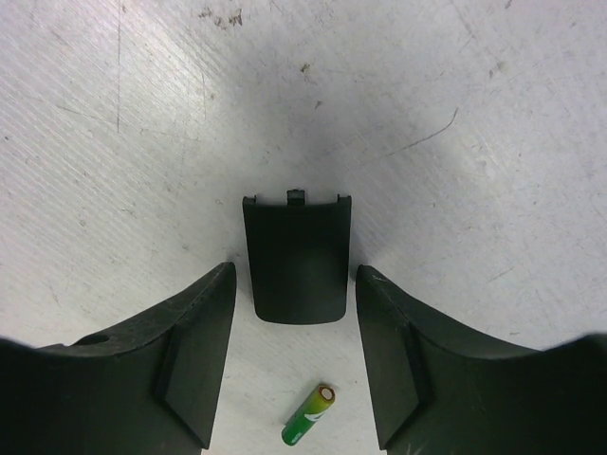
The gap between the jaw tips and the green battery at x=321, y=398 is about 3 inches.
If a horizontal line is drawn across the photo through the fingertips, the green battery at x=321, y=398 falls below it.
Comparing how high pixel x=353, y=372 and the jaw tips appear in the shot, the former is lower.
